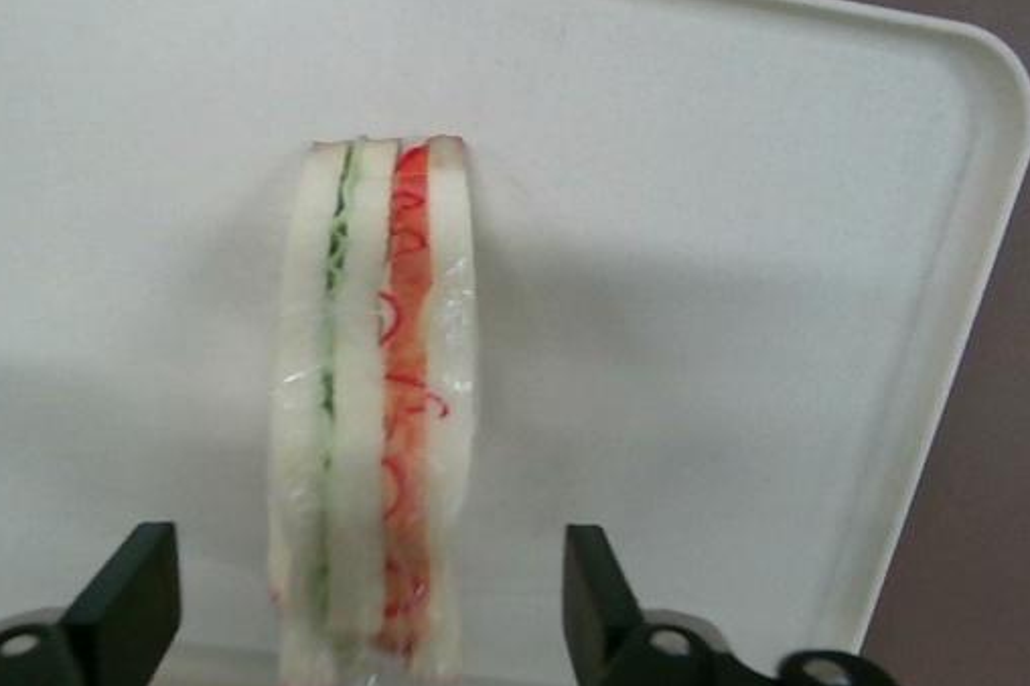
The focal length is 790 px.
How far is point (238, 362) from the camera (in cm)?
25.7
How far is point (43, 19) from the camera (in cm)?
23.0
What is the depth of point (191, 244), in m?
0.247
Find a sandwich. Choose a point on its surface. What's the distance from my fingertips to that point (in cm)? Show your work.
Where the fingertips would meet: at (377, 547), depth ≈ 16.3 cm
Sandwich: at (374, 429), depth ≈ 17.6 cm
Ahead = object depth − fingertip depth = 17.6 − 16.3 = 1.3 cm
Right of the fingertips ≈ -0.2 cm
Down from the fingertips ≈ -2.2 cm
Distance = √(ahead² + right² + down²) = √(1.3² + (-0.2)² + (-2.2)²) = 2.6 cm
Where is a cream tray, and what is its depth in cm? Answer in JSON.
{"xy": [47, 203], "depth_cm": 24.3}
